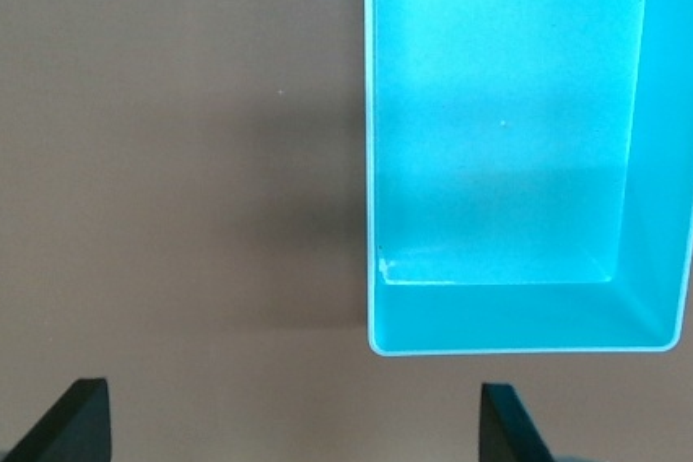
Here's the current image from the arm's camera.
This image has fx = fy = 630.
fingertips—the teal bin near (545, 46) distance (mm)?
432 millimetres.
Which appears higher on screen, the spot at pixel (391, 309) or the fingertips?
The spot at pixel (391, 309).
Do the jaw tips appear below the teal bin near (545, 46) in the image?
Yes.
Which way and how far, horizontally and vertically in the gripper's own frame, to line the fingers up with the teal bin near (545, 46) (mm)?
183 millimetres right / 120 millimetres up.
